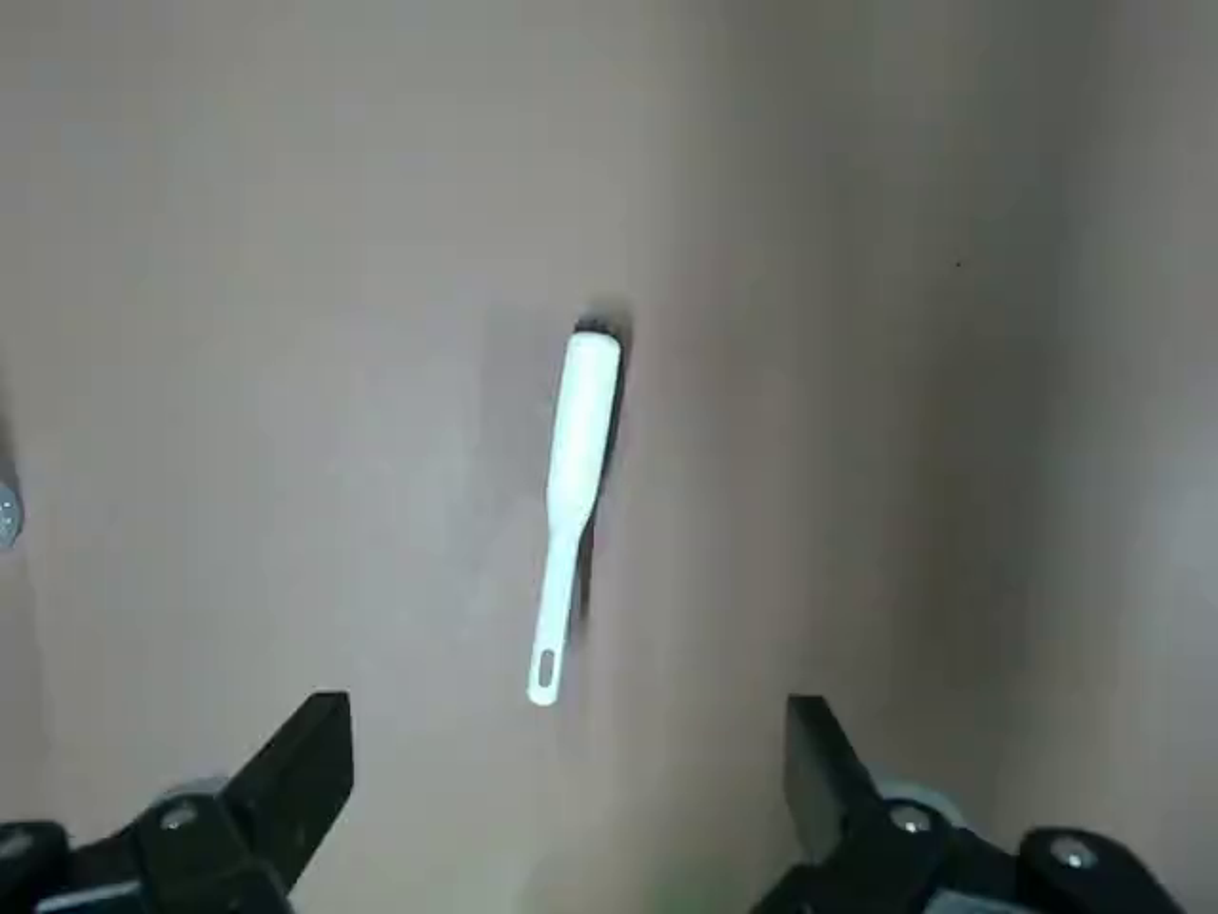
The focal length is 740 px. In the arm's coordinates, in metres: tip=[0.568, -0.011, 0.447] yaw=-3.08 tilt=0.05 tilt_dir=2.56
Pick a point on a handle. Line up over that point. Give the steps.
Handle: at (564, 543)
Where the gripper would land: (588, 451)
Offset right in the image ≈ -0.019 m
Offset up in the image ≈ -0.071 m
Image right, in the arm's axes = (cos(yaw), sin(yaw)) = (cos(-3.08), sin(-3.08)) = (-0.998, -0.062)
Image up, in the arm's axes = (-sin(yaw), cos(yaw)) = (0.062, -0.998)
Move = offset right × image right + offset up × image up = -0.019 × (-0.998, -0.062) + (-0.071) × (0.062, -0.998) = (0.015, 0.072) m
Goal = tip + move = (0.568, -0.011) + (0.015, 0.072) = (0.583, 0.061) m
Distance to move = √(0.015² + 0.072²) = 0.074 m
Already lined up (within 0.02 m)? 0.074 ≥ 0.02, so no
